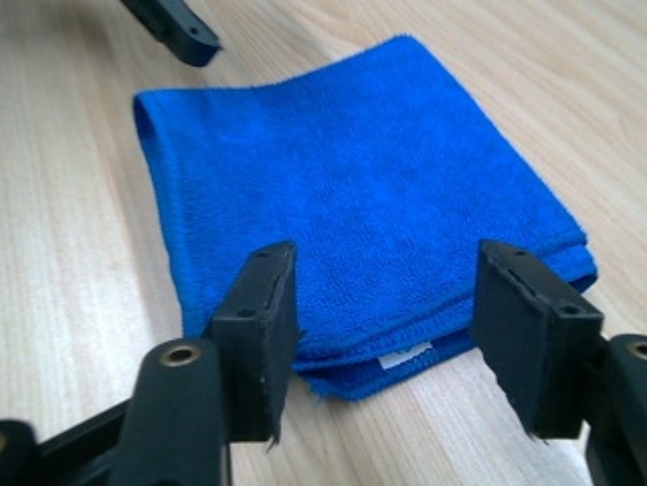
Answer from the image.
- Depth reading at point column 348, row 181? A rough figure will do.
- 0.20 metres.
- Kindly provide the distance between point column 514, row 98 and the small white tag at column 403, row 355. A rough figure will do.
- 0.18 metres.
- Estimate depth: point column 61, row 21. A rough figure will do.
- 0.29 metres.
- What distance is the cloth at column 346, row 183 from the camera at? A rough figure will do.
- 0.20 metres.
